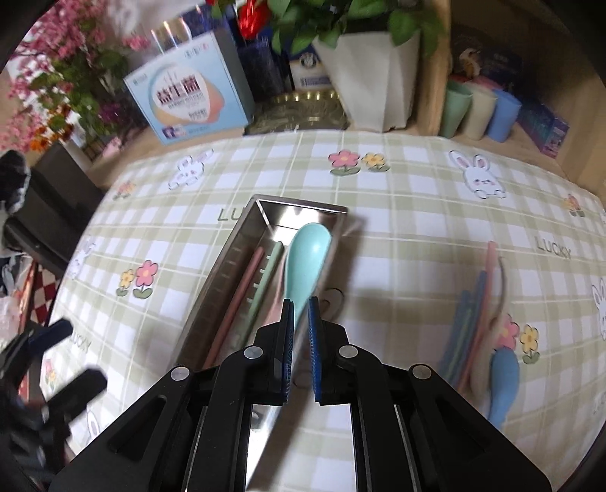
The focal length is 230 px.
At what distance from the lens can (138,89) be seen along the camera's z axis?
35.1 cm

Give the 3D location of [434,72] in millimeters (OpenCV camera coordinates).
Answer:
(187, -247, 207)

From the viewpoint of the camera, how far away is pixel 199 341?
0.179 m

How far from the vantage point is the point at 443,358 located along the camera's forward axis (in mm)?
154

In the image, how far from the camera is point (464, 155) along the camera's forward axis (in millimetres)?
265

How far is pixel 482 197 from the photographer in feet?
0.741

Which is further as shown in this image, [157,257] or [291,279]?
[157,257]

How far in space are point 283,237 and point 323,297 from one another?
0.254ft

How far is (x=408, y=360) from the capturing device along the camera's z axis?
0.531ft

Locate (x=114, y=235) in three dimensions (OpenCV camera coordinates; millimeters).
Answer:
(-324, -29, 318)

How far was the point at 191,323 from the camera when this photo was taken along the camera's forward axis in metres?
0.170

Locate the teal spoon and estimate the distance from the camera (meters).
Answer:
[309,246], 0.199 meters

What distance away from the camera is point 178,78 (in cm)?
34.3

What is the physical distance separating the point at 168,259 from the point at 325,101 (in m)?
0.457

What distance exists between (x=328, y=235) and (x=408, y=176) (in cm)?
15.4

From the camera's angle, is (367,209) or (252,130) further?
(252,130)

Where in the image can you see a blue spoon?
(502, 382)

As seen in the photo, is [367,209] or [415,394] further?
[367,209]
